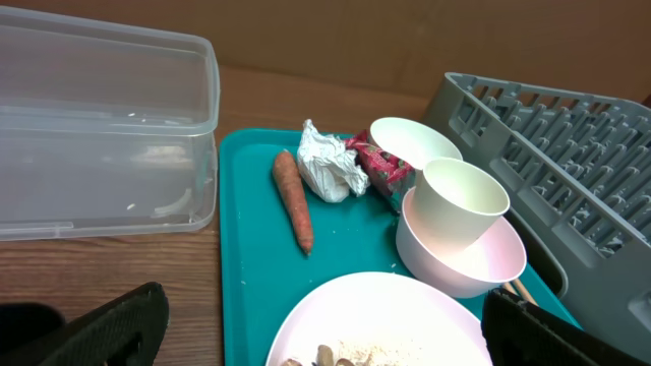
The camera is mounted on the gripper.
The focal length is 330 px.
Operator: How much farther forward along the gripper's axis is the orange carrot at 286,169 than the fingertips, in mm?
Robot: About 243 mm.
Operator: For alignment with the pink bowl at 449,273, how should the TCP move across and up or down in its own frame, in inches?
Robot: 4.0 in right and 4.4 in down.
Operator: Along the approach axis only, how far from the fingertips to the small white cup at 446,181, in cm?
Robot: About 20.4 cm.
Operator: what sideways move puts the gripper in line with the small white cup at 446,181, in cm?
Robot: 11.1 cm right.
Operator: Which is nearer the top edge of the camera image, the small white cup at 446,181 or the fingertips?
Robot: The small white cup at 446,181.
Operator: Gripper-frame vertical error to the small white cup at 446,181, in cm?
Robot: 6.0 cm down.
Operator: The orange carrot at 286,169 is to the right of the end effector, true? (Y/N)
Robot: N.
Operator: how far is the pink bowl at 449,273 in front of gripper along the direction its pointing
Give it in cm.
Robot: About 13.8 cm.
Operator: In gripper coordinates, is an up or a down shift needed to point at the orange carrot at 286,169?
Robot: Down.
